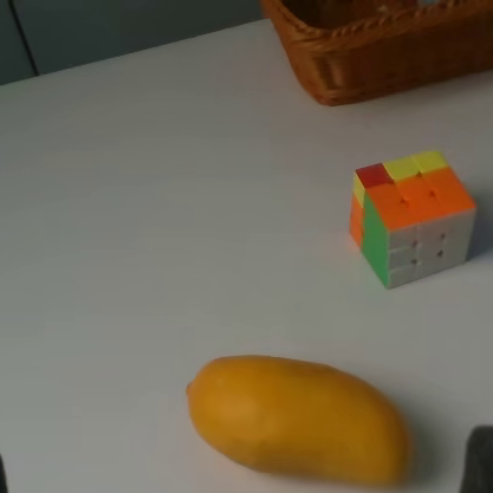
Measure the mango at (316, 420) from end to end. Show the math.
Physical size ≈ 11.6 cm
Endpoints: (188, 404), (408, 432)
Size in pixels = √((408 - 188)² + (432 - 404)²) = 222 px
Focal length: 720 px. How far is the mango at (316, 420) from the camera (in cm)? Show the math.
Depth = focal length · physical size / size in pixels = 720 · 11.6 / 222 = 37.6 cm
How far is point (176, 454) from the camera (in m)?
0.421
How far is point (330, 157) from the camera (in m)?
0.562
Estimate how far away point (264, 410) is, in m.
0.368
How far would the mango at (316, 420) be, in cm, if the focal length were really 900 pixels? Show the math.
Depth = focal length · physical size / size in pixels = 900 · 11.6 / 222 = 47.0 cm
